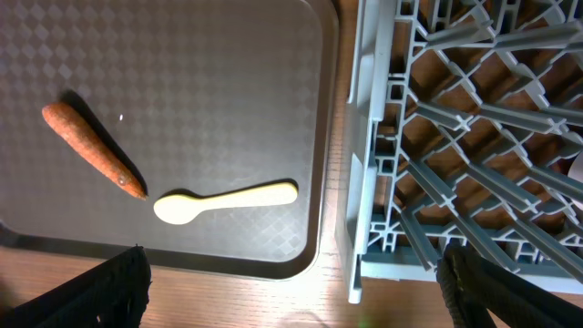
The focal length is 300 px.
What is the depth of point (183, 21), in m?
0.27
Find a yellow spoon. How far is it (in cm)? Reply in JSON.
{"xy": [177, 208], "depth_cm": 32.0}
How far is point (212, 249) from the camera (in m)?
0.34
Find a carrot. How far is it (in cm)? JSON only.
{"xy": [64, 118], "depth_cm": 28.2}
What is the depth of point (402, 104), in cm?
25.2
